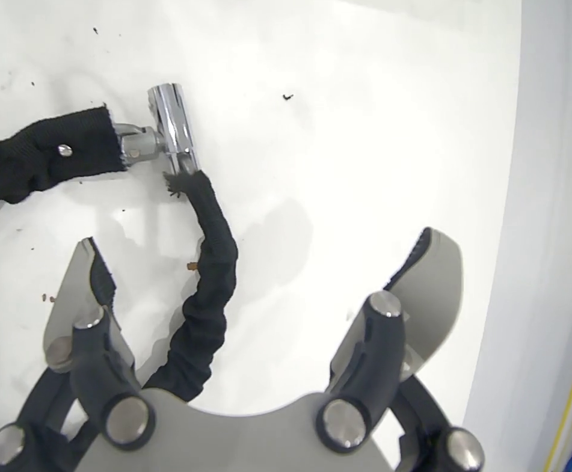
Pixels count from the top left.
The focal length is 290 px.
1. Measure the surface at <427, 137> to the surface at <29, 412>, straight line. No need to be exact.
approximately 285mm
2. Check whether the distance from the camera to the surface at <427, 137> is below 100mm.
no
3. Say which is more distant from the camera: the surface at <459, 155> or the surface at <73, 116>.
the surface at <459, 155>
